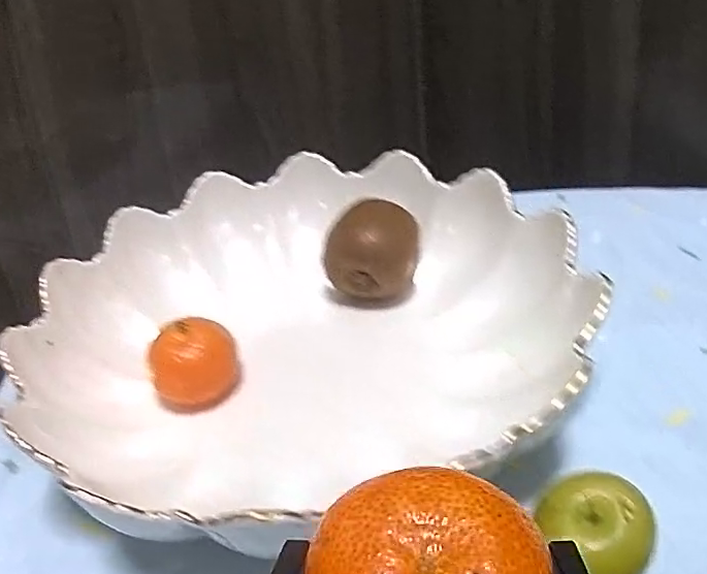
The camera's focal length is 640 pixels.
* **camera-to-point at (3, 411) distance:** 22.6 centimeters
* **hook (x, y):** no hook in view
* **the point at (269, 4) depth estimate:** 56.3 centimeters
